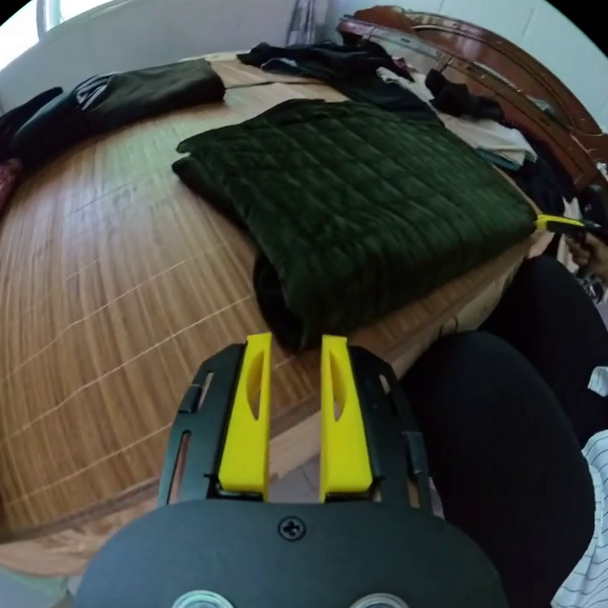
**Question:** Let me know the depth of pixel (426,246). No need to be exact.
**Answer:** 28 cm

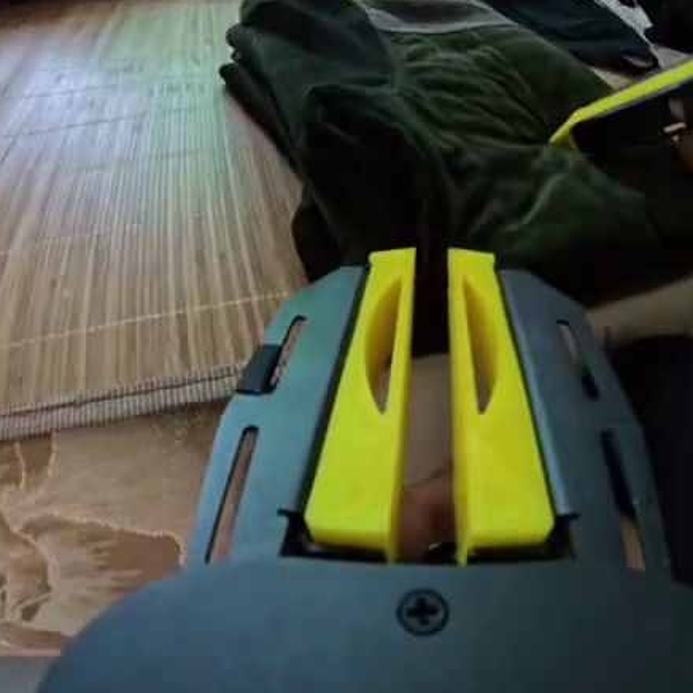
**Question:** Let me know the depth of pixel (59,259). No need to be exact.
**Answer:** 25 cm

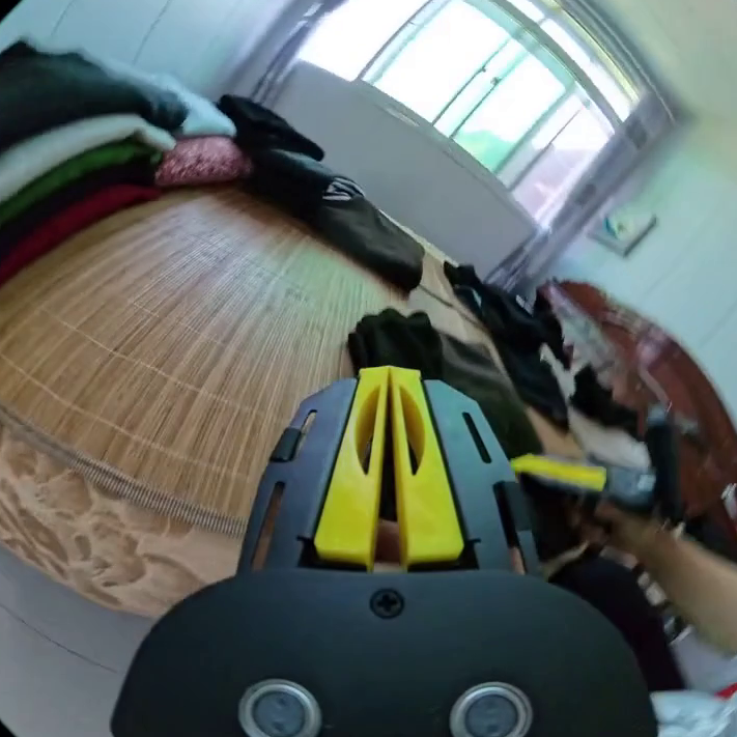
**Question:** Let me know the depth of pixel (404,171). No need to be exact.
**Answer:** 222 cm

